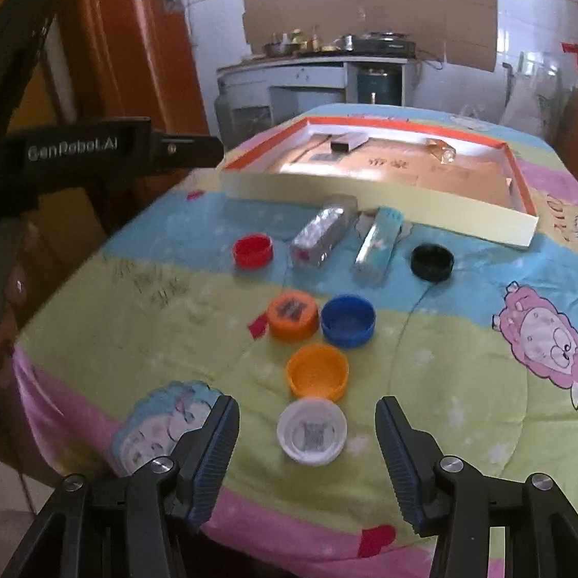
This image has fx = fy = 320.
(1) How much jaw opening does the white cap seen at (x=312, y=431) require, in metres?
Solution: Approximately 0.032 metres.
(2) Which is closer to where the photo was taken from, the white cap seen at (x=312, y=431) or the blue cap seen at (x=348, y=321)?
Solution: The white cap.
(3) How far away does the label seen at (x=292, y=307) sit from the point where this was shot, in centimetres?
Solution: Approximately 18.3 centimetres.
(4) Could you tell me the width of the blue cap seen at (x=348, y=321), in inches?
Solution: Approximately 1.2 inches.
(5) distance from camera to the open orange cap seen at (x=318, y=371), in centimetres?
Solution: Approximately 16.2 centimetres.
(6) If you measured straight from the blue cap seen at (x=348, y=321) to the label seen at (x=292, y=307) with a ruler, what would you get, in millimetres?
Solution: Approximately 33 millimetres.
